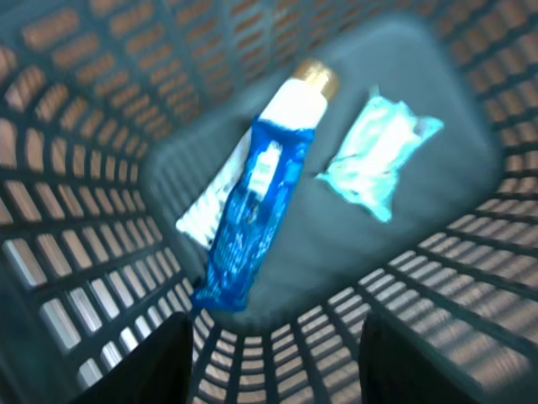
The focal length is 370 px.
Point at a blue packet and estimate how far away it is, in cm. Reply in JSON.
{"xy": [259, 198], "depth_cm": 33.3}
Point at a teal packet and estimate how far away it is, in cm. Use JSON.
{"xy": [388, 132], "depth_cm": 35.3}
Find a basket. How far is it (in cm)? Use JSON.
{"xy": [89, 99], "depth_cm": 24.9}
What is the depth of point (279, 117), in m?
0.357
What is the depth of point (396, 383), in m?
0.064
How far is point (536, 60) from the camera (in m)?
0.308
